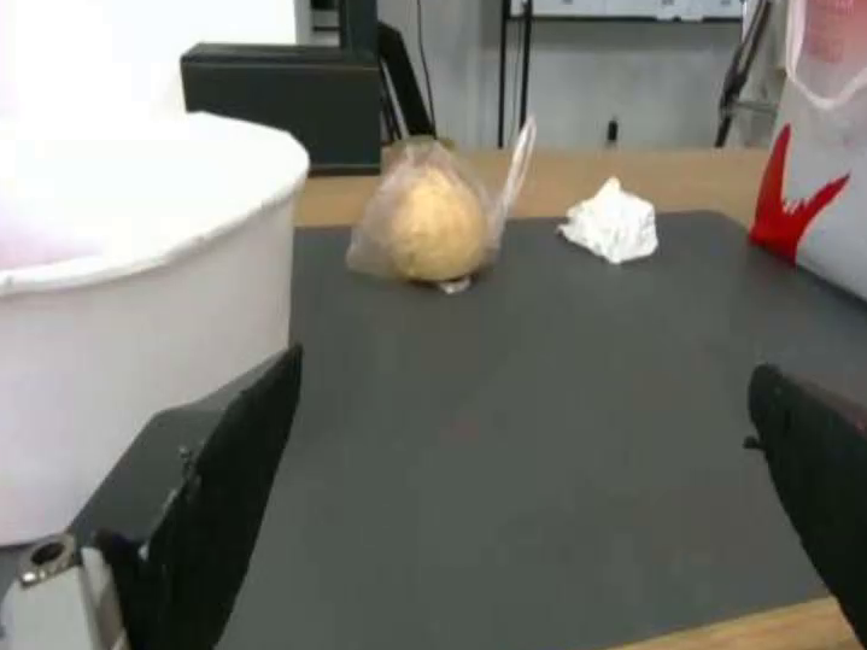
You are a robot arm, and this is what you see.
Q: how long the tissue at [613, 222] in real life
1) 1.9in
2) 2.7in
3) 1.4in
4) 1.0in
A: 2
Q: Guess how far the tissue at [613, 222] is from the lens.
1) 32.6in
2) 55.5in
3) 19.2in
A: 3
